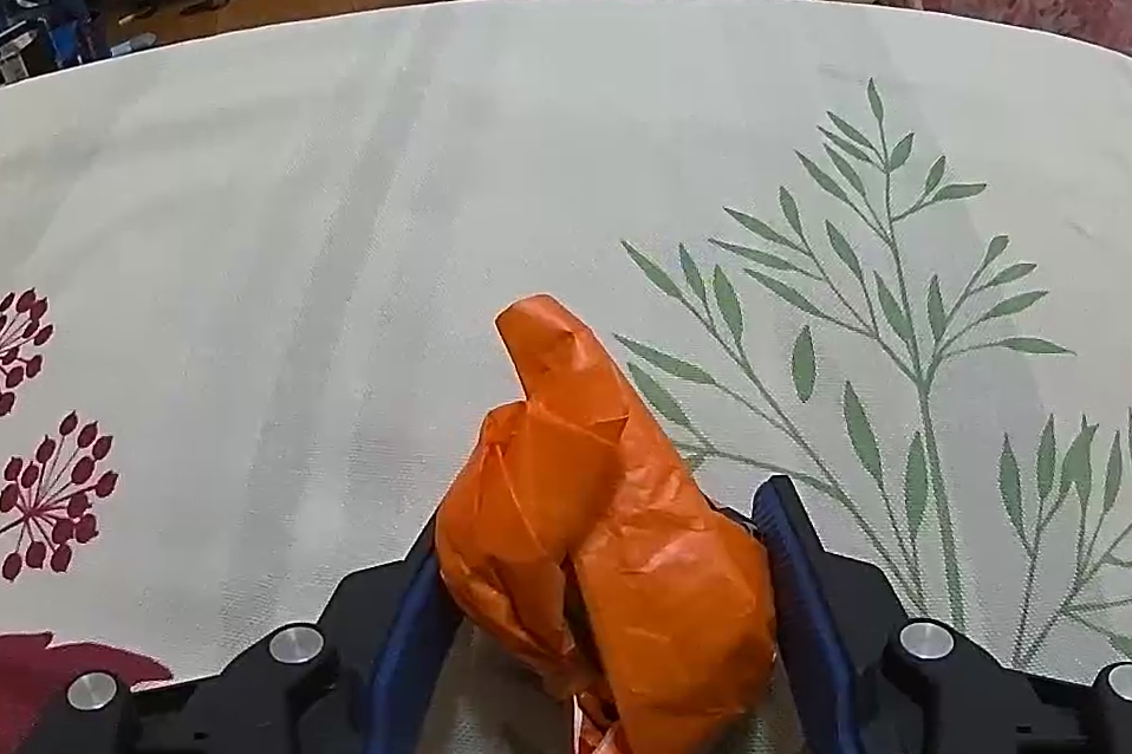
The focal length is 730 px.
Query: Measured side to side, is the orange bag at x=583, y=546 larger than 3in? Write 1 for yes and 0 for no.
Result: 0
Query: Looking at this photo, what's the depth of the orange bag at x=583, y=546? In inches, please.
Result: 3.5in.
